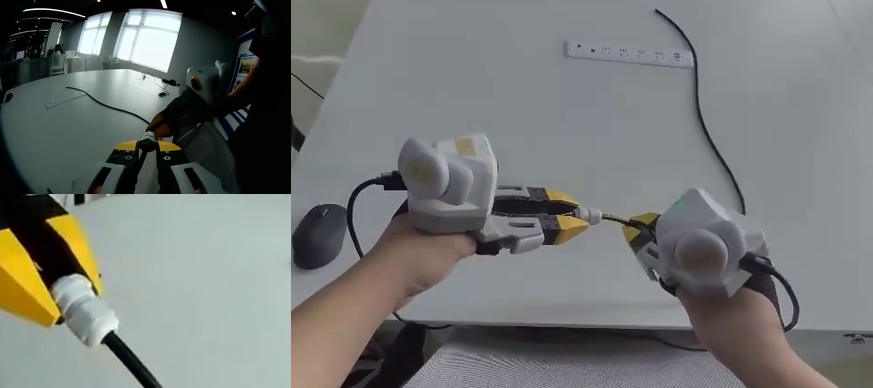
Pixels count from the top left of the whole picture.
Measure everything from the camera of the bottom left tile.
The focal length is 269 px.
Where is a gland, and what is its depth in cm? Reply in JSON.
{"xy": [86, 317], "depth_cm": 10.4}
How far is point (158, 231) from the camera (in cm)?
55.3
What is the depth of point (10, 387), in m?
0.25
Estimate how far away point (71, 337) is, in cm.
31.9
